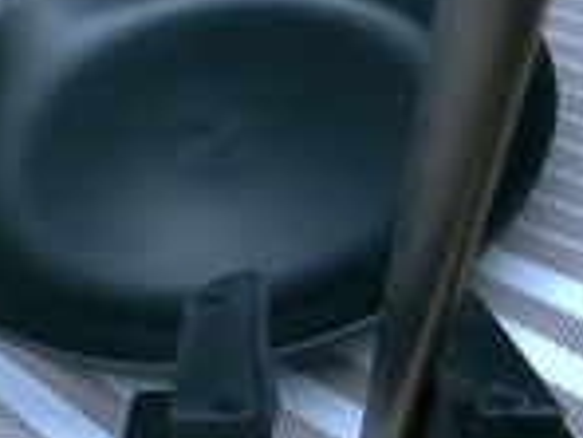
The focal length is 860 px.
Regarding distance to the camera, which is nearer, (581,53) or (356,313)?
(356,313)

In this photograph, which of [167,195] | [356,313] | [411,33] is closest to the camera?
[356,313]

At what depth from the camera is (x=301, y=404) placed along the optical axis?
229mm

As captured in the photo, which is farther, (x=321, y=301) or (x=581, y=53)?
(x=581, y=53)

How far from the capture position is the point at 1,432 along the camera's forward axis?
23.2 centimetres

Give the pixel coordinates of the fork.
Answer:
(435, 207)

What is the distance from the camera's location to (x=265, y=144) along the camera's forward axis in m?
0.287

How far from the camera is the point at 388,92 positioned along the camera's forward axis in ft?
0.970

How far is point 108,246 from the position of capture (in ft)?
0.860

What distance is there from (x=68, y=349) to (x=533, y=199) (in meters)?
0.147

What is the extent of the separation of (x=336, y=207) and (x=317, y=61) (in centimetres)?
7.0

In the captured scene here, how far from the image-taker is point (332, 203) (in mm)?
266

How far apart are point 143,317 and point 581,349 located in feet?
0.391

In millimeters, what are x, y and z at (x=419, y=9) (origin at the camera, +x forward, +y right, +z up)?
(311, 45, 73)

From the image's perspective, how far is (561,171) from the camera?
0.275m

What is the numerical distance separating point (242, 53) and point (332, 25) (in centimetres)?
3.5

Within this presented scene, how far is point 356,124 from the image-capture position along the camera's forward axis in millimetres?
287

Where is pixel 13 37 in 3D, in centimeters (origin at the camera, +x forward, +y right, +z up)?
(32.0, -10.4, 6.7)
